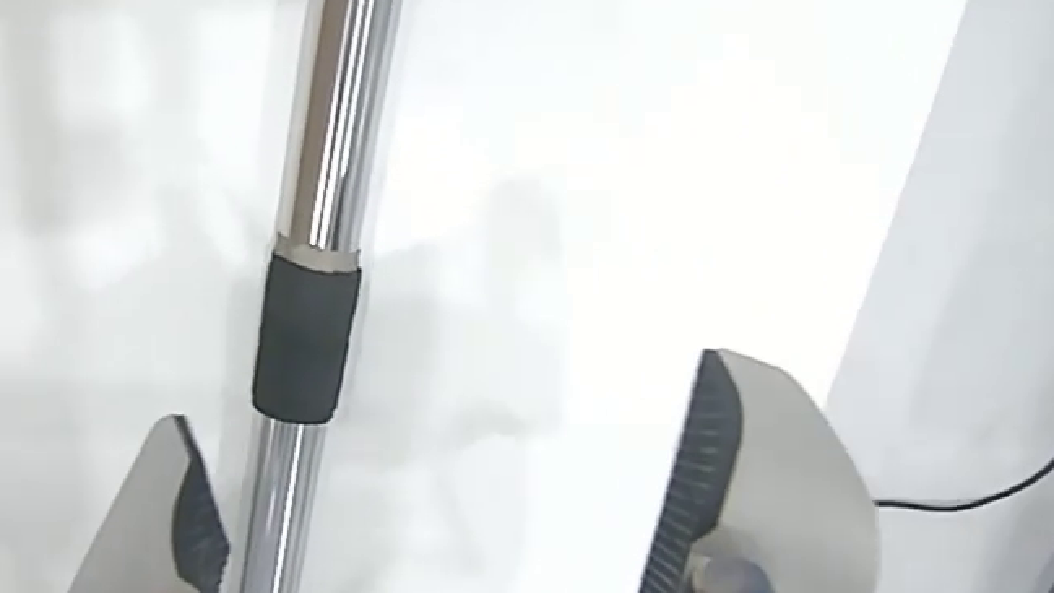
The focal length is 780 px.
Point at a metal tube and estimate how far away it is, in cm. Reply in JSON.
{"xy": [354, 2], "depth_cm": 13.7}
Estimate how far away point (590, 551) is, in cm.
20.7
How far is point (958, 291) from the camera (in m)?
0.89
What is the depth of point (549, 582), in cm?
20.8
